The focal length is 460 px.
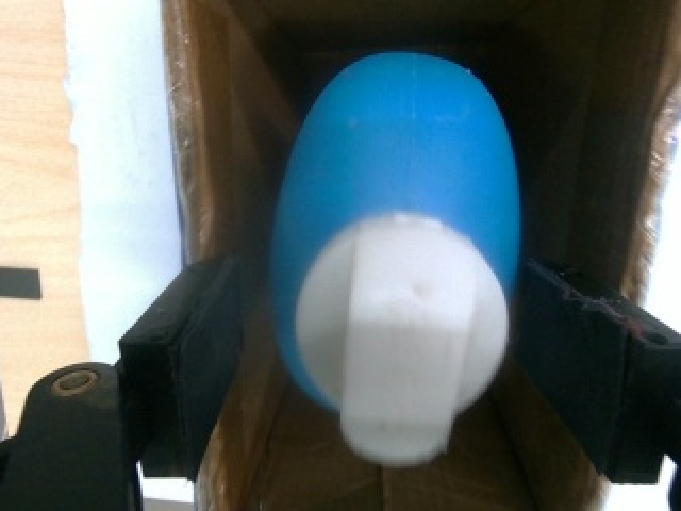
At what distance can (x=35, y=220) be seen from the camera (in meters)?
0.295

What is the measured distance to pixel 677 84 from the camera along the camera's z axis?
88 mm

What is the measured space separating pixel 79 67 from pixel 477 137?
26.7 cm

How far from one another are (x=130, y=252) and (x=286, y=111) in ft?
0.520

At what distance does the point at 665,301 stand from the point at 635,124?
21.1 cm

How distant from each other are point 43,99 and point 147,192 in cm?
8.6

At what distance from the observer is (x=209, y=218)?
0.091 meters

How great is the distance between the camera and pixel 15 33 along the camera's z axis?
26.6 cm

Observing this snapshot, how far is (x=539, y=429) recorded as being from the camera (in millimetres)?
119

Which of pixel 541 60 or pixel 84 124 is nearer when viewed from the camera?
pixel 541 60

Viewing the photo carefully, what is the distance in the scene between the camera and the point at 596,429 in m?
0.074

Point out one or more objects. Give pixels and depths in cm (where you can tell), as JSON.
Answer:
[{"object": "white cap", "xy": [403, 328]}, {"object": "blue bottle", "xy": [403, 182], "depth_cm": 7.3}]

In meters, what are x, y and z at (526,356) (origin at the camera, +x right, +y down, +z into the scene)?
(0.037, 0.020, 0.092)

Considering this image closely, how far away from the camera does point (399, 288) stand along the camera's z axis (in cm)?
5.5

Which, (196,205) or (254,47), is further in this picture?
(254,47)

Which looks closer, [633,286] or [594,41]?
[633,286]

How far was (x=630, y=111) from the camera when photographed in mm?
97

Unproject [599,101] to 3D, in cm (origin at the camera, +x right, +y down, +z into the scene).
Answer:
(6.2, -3.7, 11.1)
